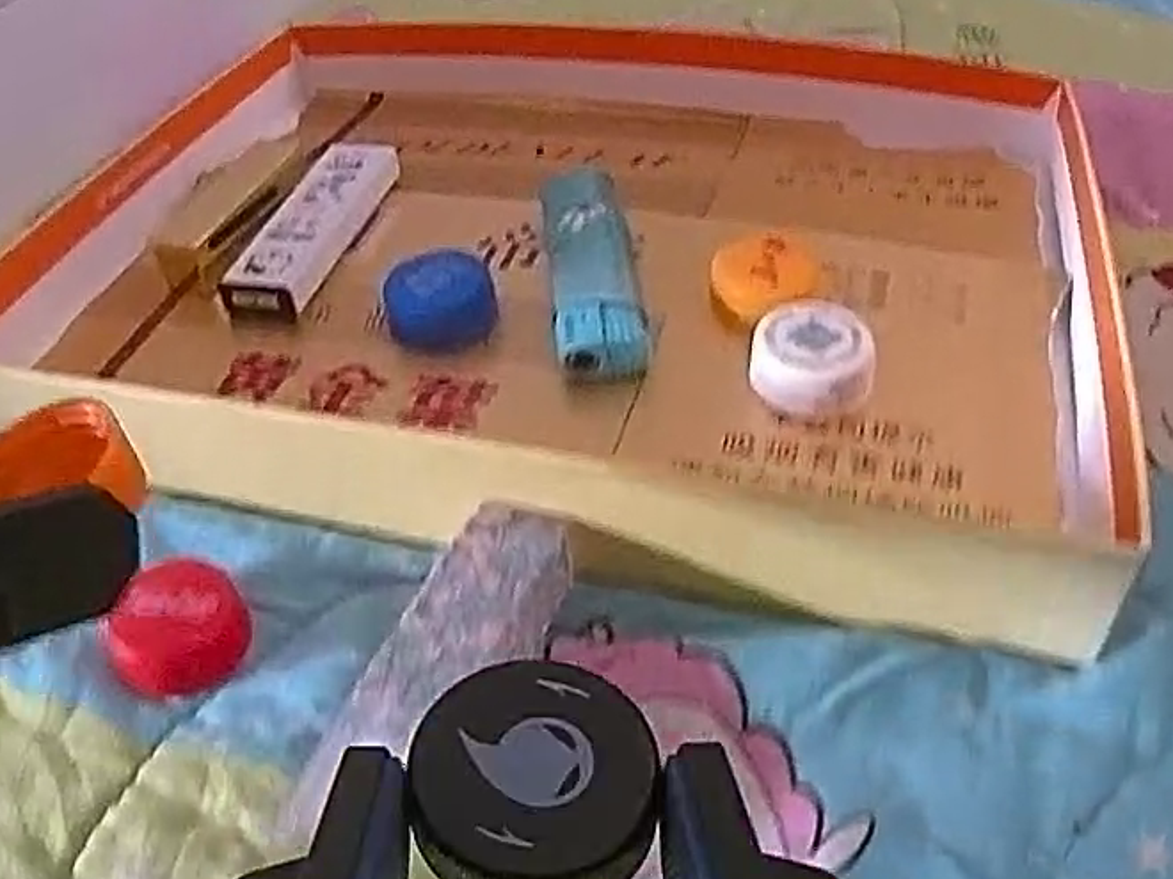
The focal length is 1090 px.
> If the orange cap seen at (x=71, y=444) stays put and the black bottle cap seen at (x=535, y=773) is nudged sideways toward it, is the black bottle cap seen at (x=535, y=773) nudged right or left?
left
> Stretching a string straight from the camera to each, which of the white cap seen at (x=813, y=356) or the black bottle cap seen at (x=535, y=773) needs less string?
the black bottle cap
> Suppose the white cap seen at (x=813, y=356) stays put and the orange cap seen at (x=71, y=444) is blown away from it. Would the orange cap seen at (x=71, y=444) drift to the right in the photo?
no
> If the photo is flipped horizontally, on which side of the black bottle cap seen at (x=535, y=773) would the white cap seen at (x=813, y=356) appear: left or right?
left
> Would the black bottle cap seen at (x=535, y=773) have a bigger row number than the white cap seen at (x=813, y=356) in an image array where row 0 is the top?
yes
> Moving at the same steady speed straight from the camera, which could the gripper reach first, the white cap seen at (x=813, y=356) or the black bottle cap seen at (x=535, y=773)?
the black bottle cap
